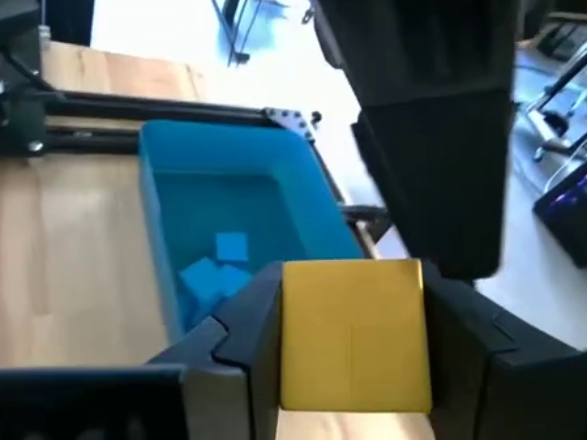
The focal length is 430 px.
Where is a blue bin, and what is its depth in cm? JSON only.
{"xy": [232, 178], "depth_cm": 49.8}
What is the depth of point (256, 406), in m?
0.069
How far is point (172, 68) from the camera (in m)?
0.578
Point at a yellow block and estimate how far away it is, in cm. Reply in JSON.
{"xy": [354, 350], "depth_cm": 8.4}
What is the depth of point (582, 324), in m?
2.056
